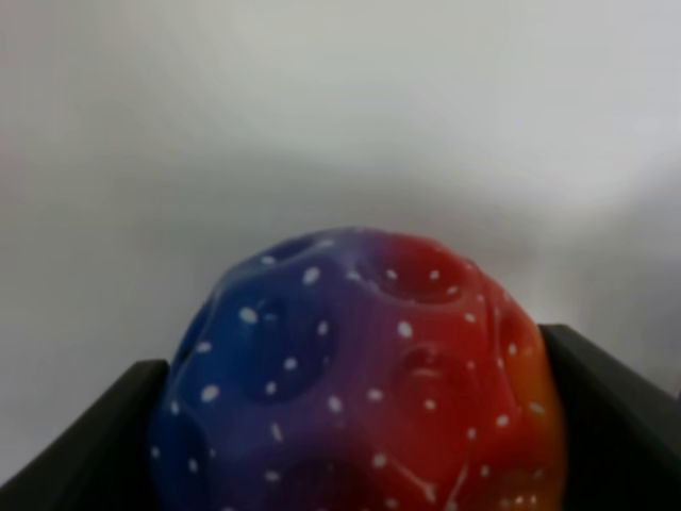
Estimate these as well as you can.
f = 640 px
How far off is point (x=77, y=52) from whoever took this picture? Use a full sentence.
Point (x=77, y=52) is at a depth of 119 millimeters.
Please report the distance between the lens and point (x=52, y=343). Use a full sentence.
Point (x=52, y=343) appears at a camera distance of 116 millimeters.
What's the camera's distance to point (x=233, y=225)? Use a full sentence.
Point (x=233, y=225) has a depth from the camera of 117 millimeters.
